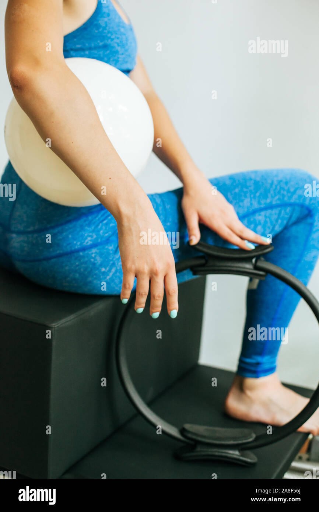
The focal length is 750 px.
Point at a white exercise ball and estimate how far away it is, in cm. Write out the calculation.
Location: (113, 119)
Edge pixels: (20, 177), (142, 94)
Size in pixels = sqrt((142 - 20)^2 + (177 - 94)^2) = 148 px
Physical size ≈ 22.5 cm
Distance from the camera = focal length * physical size / size in pixels = 750 * 22.5 / 148 = 114.0 cm
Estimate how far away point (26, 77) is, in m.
1.006
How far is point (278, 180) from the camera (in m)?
1.328
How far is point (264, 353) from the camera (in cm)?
142.7
